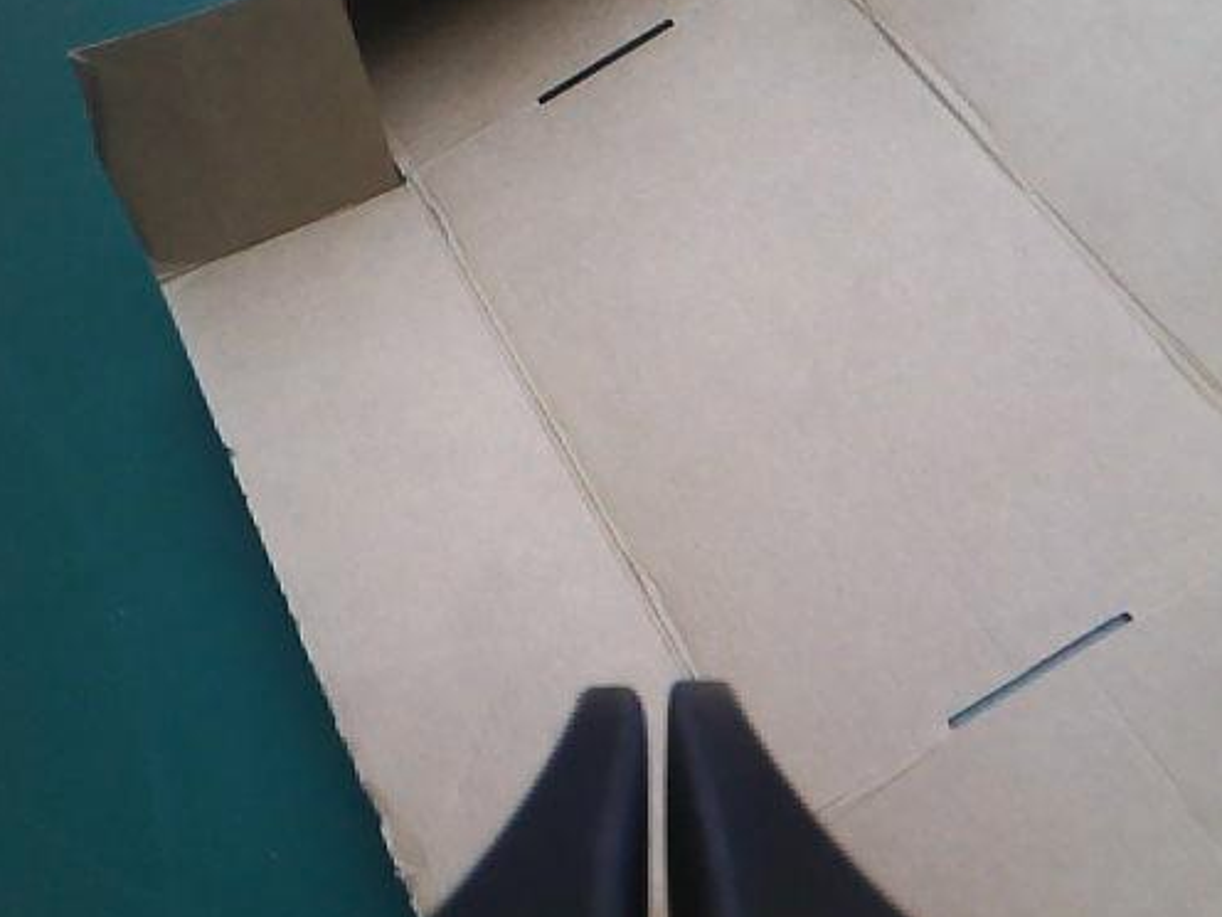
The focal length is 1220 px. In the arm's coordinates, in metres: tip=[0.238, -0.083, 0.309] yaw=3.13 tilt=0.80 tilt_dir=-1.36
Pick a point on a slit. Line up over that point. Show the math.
Slit: pixel (1095, 634)
Where the gripper would land: (866, 908)
Error right in the image ≈ 0.072 m
Error up in the image ≈ 0.072 m
Image right, in the arm's axes = (cos(yaw), sin(yaw)) = (cos(3.13), sin(3.13)) = (-1.000, 0.012)
Image up, in the arm's axes = (-sin(yaw), cos(yaw)) = (-0.012, -1.000)
Move = error right × image right + error up × image up = 0.072 × (-1.000, 0.012) + 0.072 × (-0.012, -1.000) = (-0.073, -0.071) m
New position = tip + move = (0.238, -0.083) + (-0.073, -0.071) = (0.165, -0.154) m
Length of the move = √((-0.073)² + (-0.071)²) = 0.102 m
Lined up already (within 0.02 m)? 0.102 ≥ 0.02, so no
